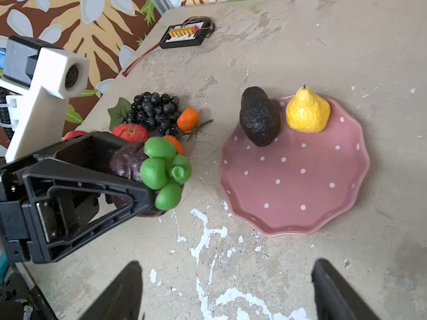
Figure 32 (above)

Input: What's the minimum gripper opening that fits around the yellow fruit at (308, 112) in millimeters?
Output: 56 mm.
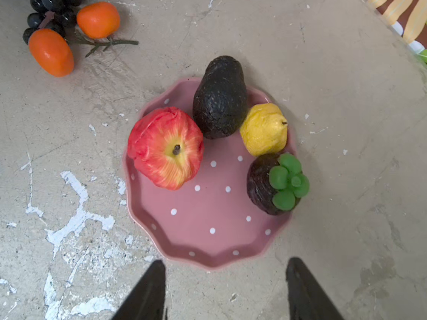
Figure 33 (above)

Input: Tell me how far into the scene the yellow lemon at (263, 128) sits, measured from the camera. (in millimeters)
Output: 262 mm.
